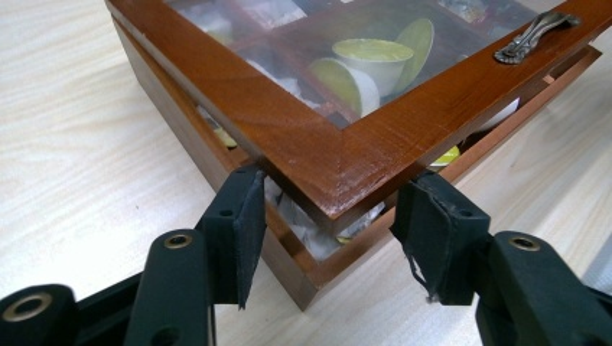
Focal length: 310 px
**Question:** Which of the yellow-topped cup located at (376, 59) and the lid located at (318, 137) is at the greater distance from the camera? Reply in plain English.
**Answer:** It's the yellow-topped cup.

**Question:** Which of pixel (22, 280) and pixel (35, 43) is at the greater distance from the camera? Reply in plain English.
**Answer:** It's pixel (35, 43).

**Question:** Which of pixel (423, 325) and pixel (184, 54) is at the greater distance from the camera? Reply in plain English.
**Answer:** It's pixel (423, 325).

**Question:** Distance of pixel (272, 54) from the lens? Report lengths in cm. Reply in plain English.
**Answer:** Approximately 18 centimetres.

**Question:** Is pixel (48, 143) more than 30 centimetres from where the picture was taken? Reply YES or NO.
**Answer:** NO

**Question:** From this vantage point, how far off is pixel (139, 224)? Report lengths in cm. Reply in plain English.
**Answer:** 17 centimetres or so.

